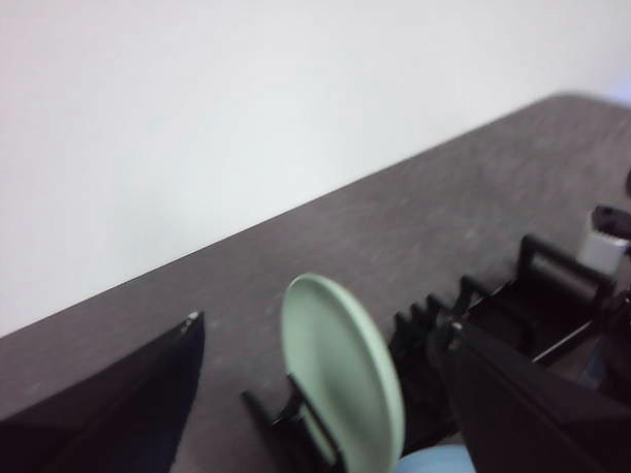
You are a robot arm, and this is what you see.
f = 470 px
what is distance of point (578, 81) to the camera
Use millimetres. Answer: 1118 mm
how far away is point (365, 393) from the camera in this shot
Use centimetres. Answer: 43.0 cm
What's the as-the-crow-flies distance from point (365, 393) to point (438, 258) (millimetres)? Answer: 329 mm
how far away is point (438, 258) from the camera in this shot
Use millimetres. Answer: 706 mm
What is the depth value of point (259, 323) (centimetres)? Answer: 66.6 cm
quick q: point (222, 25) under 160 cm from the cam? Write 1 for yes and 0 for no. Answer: 1
